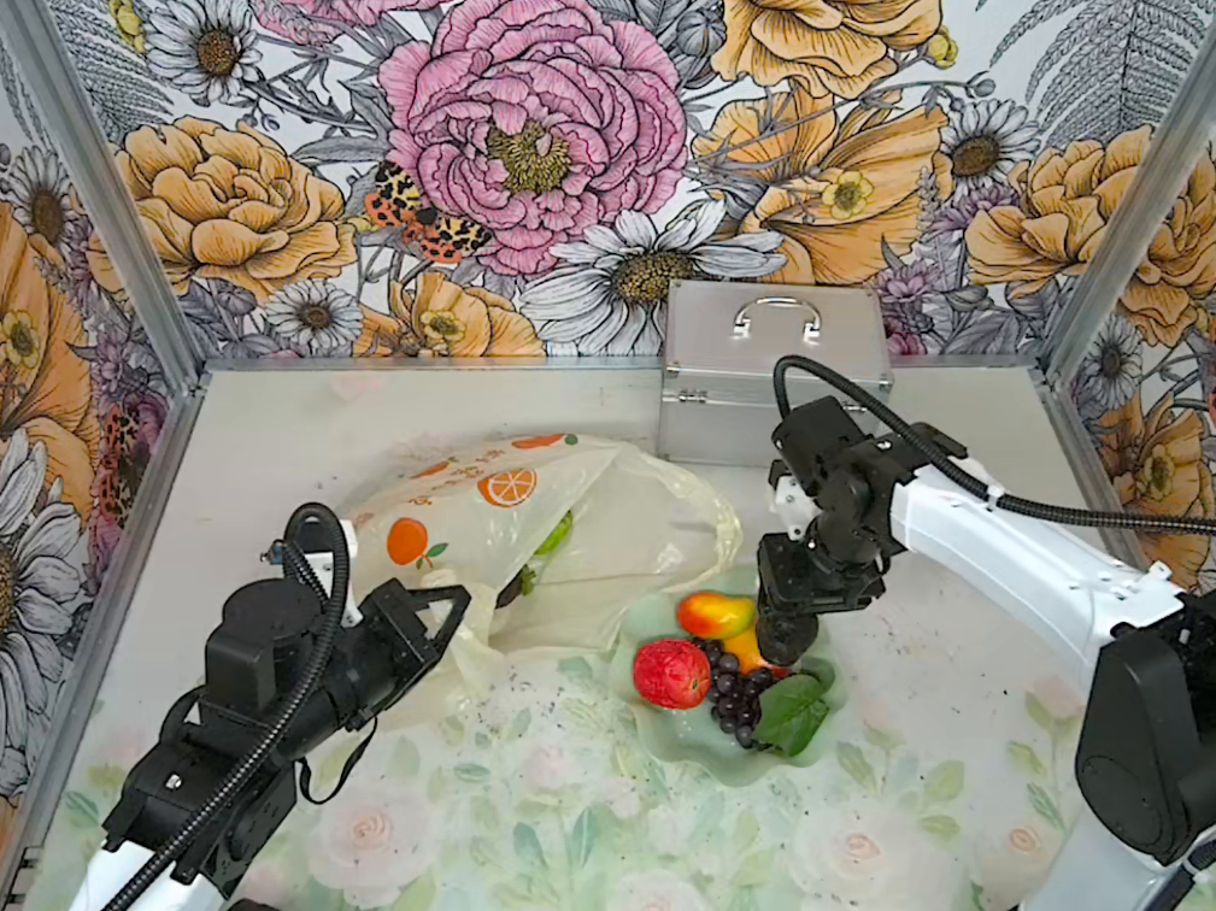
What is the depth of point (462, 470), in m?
0.919
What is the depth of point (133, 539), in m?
1.123
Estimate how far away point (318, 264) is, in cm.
116.6
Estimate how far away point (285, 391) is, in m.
1.235
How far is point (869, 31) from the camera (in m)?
0.950
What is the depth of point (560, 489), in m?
0.876
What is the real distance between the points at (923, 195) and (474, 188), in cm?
53.6
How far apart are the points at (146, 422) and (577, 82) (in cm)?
69.8
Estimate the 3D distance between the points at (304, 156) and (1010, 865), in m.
1.032
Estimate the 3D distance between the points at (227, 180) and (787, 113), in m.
0.648
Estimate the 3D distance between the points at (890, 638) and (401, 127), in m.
0.774
